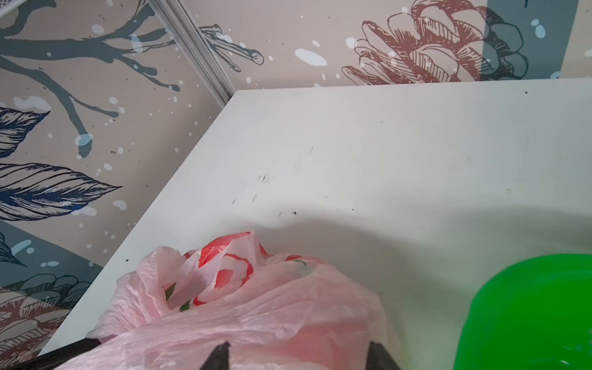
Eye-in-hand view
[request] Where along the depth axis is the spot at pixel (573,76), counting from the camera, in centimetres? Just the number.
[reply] 35.5
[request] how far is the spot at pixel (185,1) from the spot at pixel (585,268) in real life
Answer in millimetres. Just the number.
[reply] 697
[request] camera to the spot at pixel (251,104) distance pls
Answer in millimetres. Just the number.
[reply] 627
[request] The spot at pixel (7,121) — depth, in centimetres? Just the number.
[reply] 44.0
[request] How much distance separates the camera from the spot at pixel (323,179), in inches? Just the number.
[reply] 16.3
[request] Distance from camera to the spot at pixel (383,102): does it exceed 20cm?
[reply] yes
